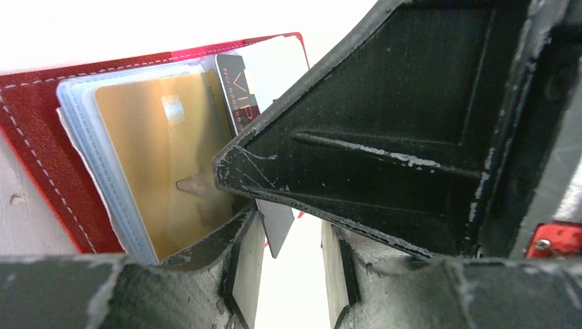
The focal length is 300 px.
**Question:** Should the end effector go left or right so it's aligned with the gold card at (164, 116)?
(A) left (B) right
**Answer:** A

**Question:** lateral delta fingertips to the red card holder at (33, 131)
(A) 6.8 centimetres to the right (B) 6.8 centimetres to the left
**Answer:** B

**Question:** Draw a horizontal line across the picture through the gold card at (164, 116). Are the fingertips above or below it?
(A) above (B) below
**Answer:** B

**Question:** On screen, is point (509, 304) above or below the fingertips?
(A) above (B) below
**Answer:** B

